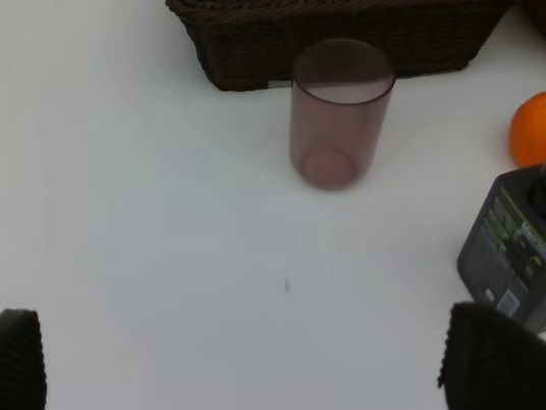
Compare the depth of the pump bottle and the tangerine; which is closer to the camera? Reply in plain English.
That would be the pump bottle.
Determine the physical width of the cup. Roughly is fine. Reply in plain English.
Close to 64 mm.
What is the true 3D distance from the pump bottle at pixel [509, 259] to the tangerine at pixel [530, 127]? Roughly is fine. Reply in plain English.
Close to 151 mm.
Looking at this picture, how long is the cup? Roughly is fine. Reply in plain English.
Around 112 mm, longest side.
